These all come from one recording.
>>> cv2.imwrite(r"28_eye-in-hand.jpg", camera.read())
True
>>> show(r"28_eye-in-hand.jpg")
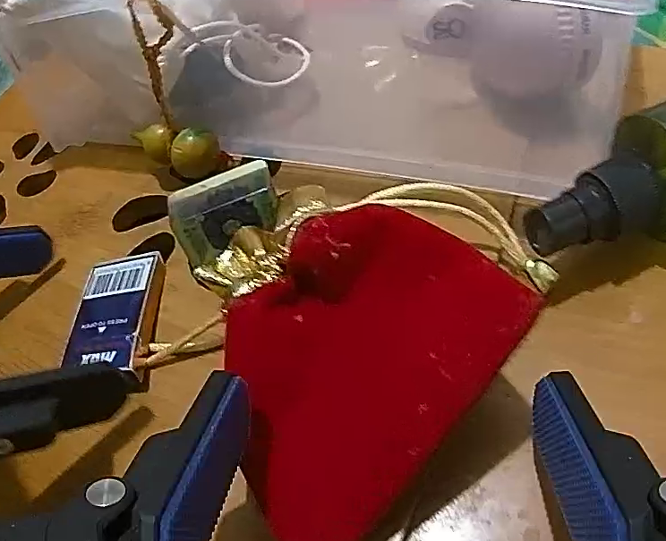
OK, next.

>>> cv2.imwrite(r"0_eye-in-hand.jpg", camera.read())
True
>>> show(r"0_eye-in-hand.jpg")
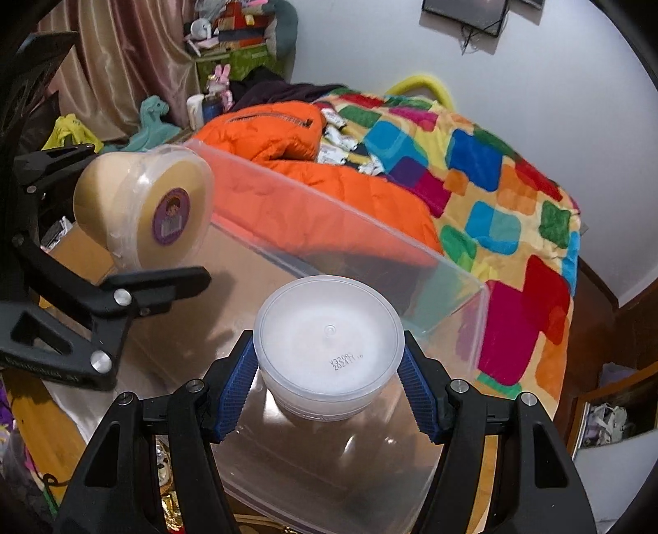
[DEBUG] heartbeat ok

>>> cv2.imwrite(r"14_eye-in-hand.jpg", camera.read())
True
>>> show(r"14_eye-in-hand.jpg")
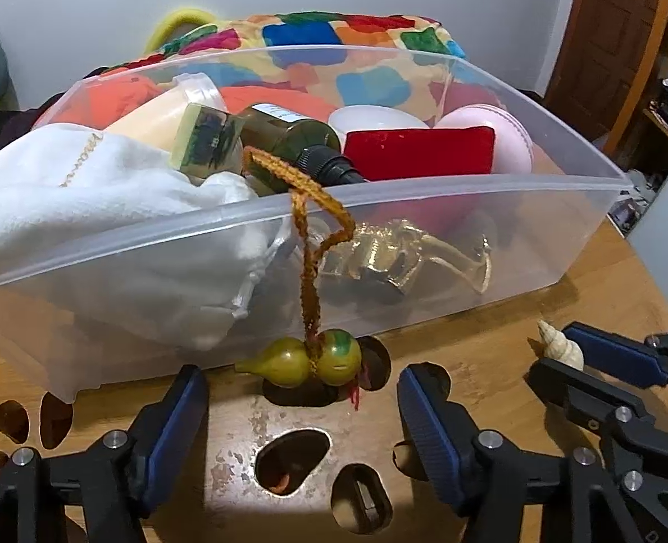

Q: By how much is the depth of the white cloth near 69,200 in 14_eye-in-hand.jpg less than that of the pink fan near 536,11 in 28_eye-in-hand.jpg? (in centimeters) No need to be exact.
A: 6 cm.
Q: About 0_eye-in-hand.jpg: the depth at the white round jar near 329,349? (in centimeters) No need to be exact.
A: Approximately 10 cm.
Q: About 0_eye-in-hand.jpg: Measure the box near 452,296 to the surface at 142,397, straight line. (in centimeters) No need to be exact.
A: Approximately 23 cm.
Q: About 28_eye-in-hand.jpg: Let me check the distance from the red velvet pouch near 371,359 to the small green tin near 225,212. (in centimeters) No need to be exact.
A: Approximately 8 cm.
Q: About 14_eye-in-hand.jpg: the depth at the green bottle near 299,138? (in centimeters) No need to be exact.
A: Approximately 14 cm.
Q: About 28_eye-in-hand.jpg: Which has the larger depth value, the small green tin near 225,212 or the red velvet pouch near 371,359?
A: The small green tin.
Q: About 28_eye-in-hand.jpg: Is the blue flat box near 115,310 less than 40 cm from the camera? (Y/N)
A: Y.
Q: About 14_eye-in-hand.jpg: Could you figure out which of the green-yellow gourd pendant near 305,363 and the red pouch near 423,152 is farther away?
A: The red pouch.
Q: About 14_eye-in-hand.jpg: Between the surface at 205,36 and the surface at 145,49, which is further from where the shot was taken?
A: The surface at 145,49.
